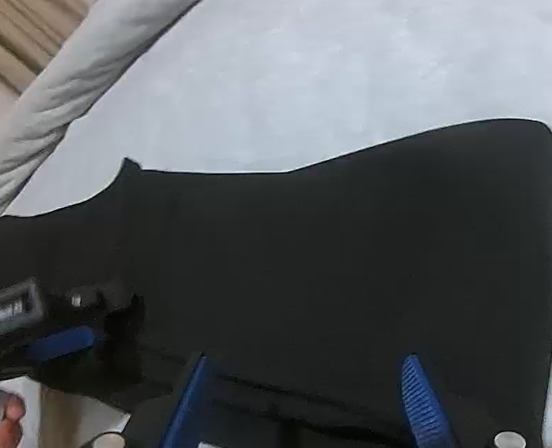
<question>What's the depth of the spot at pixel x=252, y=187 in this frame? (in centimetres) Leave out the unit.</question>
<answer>28.4</answer>
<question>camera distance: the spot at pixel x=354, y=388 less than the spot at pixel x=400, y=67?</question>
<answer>Yes.</answer>
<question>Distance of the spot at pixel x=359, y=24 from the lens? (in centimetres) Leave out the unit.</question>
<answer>36.7</answer>
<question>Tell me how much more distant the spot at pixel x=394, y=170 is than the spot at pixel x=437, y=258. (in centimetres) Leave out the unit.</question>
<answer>3.3</answer>
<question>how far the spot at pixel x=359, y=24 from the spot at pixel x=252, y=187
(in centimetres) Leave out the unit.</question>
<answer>20.4</answer>
